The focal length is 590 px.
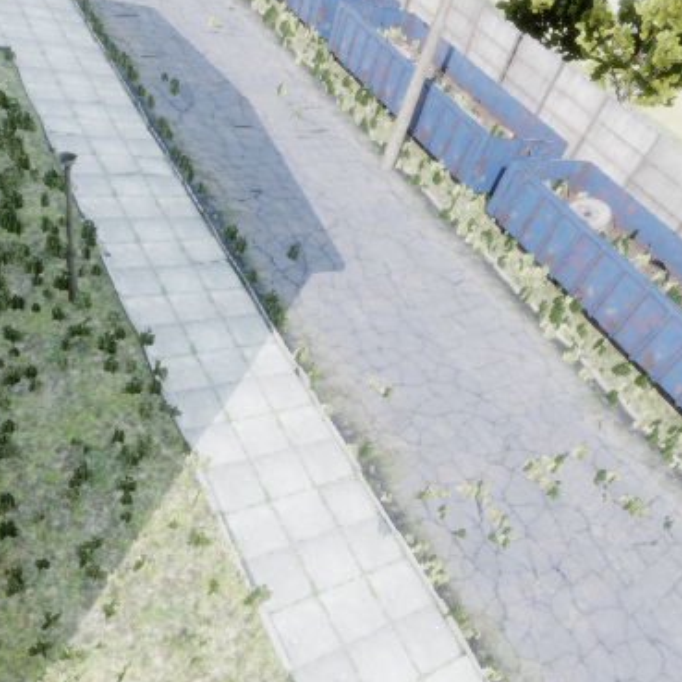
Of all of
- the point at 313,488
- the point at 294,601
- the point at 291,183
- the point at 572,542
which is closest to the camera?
the point at 294,601

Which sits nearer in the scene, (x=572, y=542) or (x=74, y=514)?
(x=74, y=514)

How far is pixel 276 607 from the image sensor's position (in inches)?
371

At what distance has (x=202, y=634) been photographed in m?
8.77

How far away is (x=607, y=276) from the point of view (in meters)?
18.7

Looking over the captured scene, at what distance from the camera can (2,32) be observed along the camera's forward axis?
21463 mm

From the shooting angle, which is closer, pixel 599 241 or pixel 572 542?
pixel 572 542

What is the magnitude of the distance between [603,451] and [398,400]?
5696 millimetres

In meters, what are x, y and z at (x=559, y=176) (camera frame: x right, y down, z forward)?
(8.35, -6.10, 23.30)

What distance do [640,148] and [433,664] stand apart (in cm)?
2269

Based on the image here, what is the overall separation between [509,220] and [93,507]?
1722cm

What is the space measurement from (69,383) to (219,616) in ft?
18.0

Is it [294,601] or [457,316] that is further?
[457,316]

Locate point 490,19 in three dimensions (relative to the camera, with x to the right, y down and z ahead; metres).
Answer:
(7.20, -15.00, 30.26)

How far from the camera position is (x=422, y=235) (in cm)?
2022

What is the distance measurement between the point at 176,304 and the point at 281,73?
52.9 ft

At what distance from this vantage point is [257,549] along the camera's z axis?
10109 millimetres

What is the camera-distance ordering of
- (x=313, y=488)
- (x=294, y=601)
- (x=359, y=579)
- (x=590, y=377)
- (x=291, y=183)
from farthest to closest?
(x=291, y=183) > (x=590, y=377) > (x=313, y=488) > (x=359, y=579) > (x=294, y=601)

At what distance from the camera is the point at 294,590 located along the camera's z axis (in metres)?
9.73

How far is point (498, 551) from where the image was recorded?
37.9 feet

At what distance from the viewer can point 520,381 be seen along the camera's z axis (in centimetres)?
1598

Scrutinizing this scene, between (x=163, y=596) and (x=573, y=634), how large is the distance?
765 centimetres

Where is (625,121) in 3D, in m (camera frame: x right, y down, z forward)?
(11.64, -8.76, 25.12)
